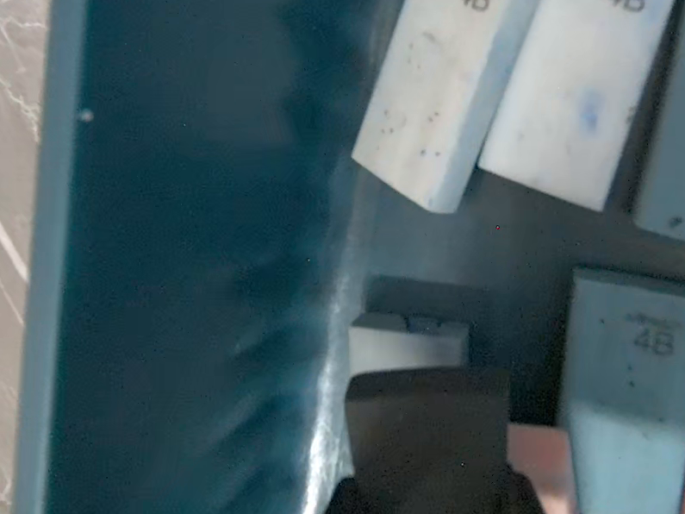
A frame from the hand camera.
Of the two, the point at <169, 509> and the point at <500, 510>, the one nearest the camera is the point at <500, 510>.
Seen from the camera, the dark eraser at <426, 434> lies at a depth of 9.0 centimetres.
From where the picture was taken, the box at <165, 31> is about 7.9 centimetres away.
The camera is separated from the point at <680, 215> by 9.5 centimetres.
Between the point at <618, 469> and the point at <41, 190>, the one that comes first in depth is the point at <41, 190>.
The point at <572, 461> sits 11.4 centimetres from the camera.
